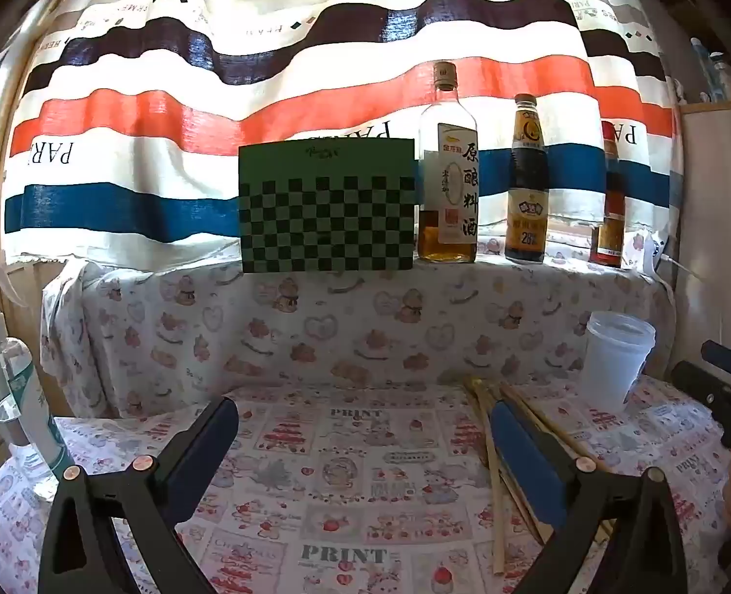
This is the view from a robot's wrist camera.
pixel (540, 337) range from camera (cm): 34.2
depth at pixel (169, 252) (cm): 32.2
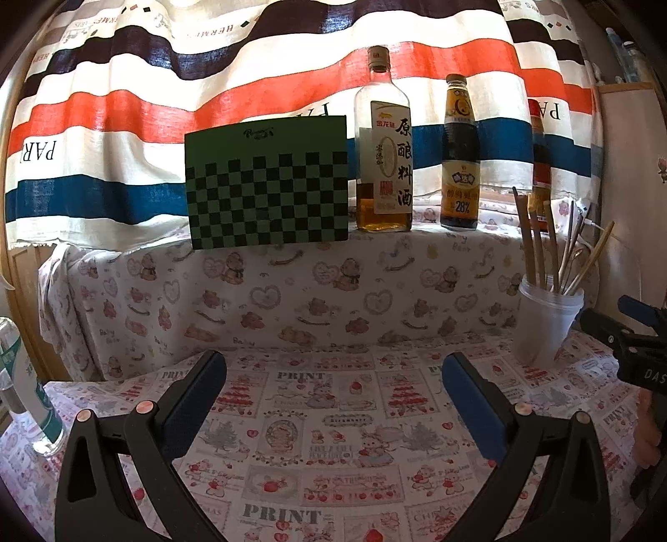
pixel (353, 287) range from camera (cm): 29.4
depth at pixel (434, 398) (cm): 22.3
